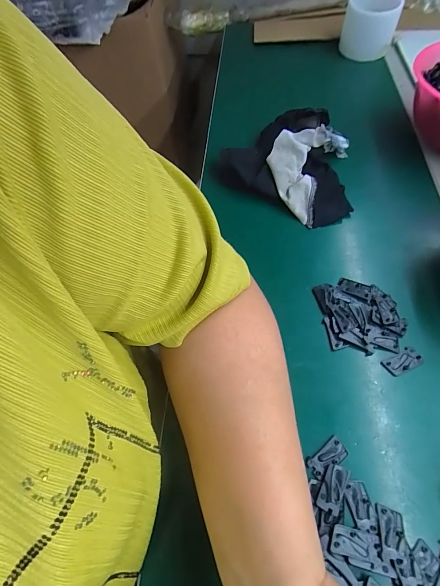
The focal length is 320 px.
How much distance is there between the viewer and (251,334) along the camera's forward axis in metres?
0.230

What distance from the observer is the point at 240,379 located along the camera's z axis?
0.697ft

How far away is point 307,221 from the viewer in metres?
0.382

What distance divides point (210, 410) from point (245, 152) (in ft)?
1.104

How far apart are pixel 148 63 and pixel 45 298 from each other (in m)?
0.781

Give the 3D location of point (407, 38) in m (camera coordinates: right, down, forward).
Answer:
(0.332, -0.449, 0.573)

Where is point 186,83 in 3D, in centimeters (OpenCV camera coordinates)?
(-9.2, -57.3, 88.8)

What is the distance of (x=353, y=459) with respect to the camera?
25.6cm

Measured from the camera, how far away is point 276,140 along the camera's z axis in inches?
15.48

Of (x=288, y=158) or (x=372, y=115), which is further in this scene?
(x=372, y=115)

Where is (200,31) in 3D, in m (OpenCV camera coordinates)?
(-0.043, -0.573, 0.709)

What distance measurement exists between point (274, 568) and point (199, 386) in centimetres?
10.2

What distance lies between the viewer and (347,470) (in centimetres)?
25.1

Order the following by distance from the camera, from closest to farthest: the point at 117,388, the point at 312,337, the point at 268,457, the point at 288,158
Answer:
the point at 117,388 < the point at 268,457 < the point at 312,337 < the point at 288,158

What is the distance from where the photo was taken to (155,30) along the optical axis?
0.641 m

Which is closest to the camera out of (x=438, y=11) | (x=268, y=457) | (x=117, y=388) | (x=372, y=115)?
(x=117, y=388)

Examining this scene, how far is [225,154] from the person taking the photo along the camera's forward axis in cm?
43.0

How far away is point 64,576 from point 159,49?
0.837 meters

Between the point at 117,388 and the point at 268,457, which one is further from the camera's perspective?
the point at 268,457

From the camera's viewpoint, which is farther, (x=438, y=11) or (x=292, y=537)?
(x=438, y=11)

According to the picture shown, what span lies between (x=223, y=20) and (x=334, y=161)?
0.483 m

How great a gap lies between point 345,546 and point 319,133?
412mm

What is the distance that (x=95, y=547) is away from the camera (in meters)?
0.153
